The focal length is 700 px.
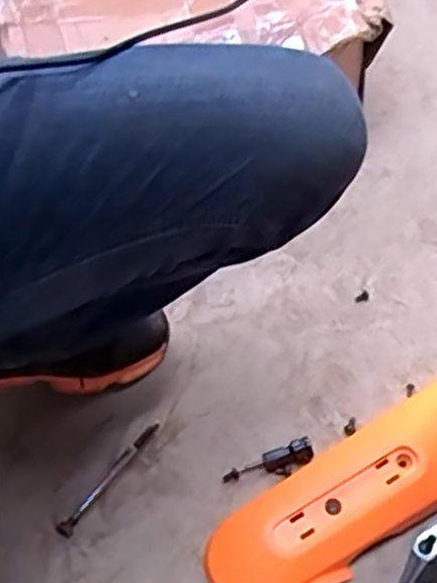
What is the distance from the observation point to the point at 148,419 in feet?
2.42

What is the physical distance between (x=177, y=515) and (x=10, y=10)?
0.58 metres

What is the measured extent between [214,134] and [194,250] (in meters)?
0.08

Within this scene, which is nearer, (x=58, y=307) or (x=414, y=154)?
(x=58, y=307)

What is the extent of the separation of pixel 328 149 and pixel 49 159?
176 millimetres

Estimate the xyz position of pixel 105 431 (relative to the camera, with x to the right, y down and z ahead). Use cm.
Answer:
(-11.8, 14.7, 73.8)

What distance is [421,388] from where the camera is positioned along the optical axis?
0.74 metres

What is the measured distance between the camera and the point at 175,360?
77.8 cm

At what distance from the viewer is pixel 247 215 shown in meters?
0.46

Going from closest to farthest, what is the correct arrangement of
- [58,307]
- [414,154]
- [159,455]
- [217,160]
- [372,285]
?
[217,160] → [58,307] → [159,455] → [372,285] → [414,154]

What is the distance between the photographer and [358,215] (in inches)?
35.65

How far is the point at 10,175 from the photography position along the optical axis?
449 mm

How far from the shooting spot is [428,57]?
1096 mm

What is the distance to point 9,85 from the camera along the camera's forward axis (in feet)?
1.47

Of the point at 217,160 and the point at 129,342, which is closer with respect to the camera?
the point at 217,160

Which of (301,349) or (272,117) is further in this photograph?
(301,349)

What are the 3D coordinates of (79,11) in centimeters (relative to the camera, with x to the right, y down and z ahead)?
(-16.3, -32.7, 84.0)

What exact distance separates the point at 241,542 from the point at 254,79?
1.337 ft

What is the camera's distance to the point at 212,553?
63.5 cm

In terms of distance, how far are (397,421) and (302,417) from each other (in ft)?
0.32

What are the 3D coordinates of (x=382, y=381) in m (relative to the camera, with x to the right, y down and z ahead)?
(0.177, 0.097, 0.754)

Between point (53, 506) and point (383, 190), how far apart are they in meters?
0.56

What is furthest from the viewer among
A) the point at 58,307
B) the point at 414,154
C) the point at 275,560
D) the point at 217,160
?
the point at 414,154
